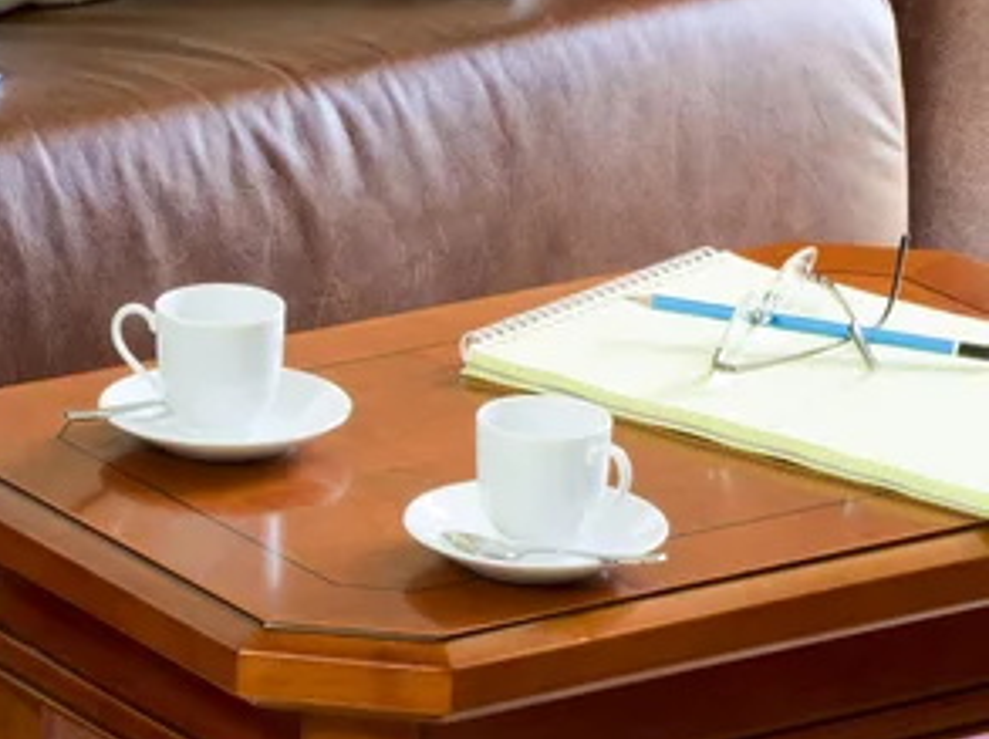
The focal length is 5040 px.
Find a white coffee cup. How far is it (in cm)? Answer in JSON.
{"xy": [210, 352], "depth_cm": 227.3}
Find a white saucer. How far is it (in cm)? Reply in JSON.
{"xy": [599, 531], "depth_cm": 218.9}
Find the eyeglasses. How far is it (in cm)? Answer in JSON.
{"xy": [801, 305], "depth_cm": 249.1}
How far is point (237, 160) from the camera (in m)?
2.93
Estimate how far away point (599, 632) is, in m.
2.12
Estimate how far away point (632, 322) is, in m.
2.47
